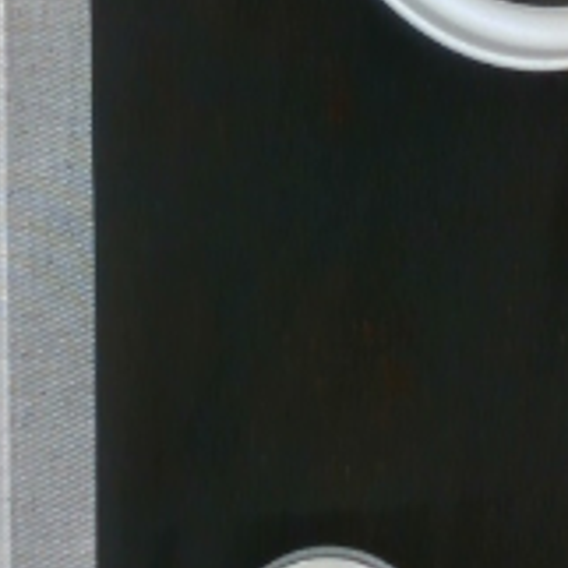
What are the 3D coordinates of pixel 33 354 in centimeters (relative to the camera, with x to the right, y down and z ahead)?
(-12.3, 2.3, 42.9)

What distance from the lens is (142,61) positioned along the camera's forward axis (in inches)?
17.07

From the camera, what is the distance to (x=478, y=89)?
44.6 cm

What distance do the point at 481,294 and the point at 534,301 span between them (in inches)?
1.09

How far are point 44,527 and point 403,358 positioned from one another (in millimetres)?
188

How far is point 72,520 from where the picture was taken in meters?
0.431

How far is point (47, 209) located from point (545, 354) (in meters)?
0.257

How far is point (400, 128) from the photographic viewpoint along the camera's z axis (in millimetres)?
443

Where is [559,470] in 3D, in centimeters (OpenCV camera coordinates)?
(14.1, 6.4, 44.9)

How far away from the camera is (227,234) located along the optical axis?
1.432ft

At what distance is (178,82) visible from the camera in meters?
0.435

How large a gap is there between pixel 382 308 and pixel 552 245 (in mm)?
91

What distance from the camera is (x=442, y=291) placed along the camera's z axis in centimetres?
44.5

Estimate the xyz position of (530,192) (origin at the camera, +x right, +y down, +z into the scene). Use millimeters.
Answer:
(128, -32, 448)

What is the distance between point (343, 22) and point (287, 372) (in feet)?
0.402

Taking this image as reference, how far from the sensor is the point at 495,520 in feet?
1.466

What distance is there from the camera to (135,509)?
1.420ft

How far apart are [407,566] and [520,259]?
120 millimetres
